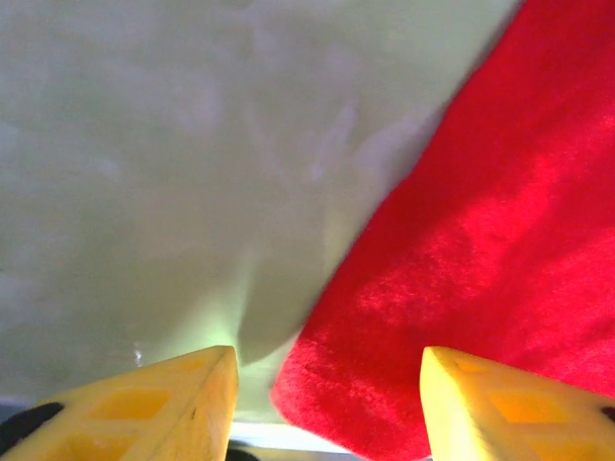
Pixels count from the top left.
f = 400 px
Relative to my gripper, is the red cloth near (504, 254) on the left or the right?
Right.
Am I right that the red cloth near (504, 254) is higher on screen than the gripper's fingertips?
Yes.
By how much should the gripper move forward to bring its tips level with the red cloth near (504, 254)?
Around 0.4 inches forward.
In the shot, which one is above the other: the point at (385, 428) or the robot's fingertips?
In the shot, the robot's fingertips are above the point at (385, 428).
